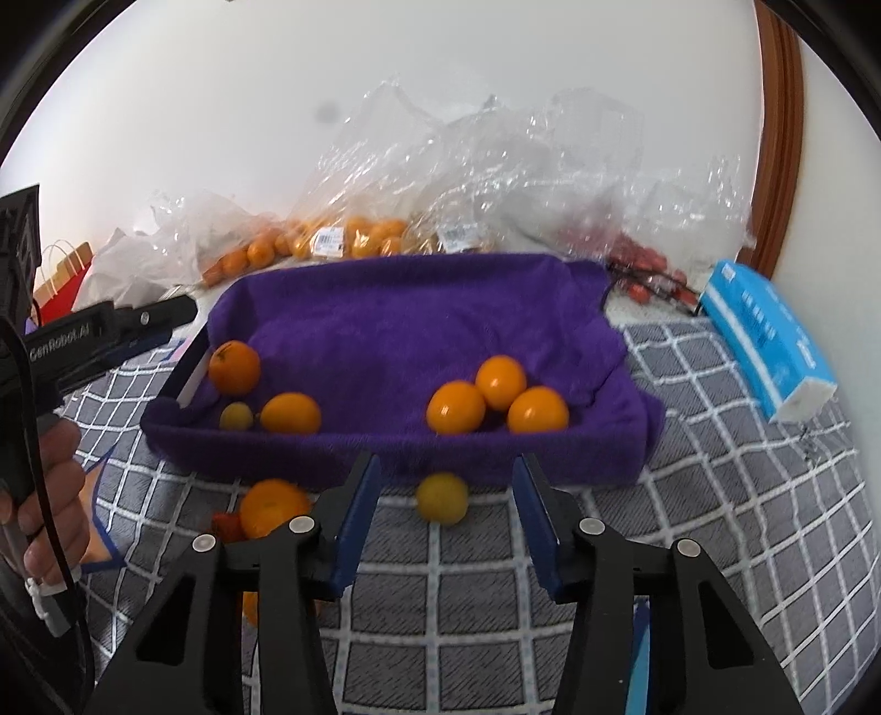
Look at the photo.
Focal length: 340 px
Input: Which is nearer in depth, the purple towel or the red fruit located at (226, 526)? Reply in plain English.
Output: The closer one is the red fruit.
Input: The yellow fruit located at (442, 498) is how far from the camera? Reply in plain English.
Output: Depth: 15.5 cm.
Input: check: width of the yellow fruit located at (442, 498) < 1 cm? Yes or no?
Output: no
